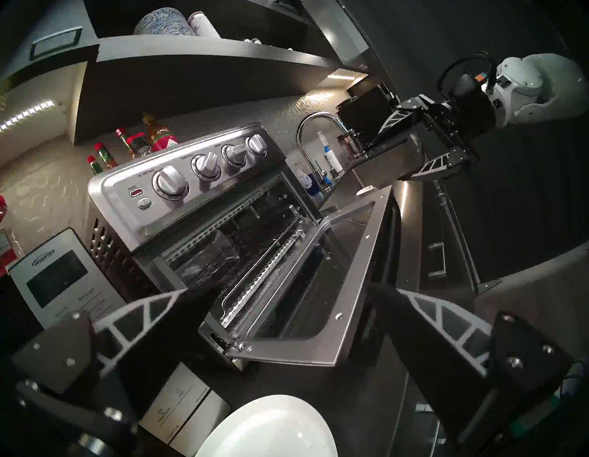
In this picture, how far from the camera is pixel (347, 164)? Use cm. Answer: 150.6
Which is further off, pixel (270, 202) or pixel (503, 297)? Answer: pixel (503, 297)
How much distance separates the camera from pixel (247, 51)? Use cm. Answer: 69.3
